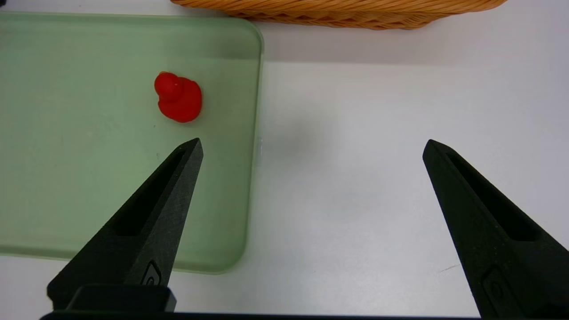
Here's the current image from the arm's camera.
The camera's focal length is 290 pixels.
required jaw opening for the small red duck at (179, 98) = 4.5 centimetres
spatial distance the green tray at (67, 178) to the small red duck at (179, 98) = 15.9 centimetres
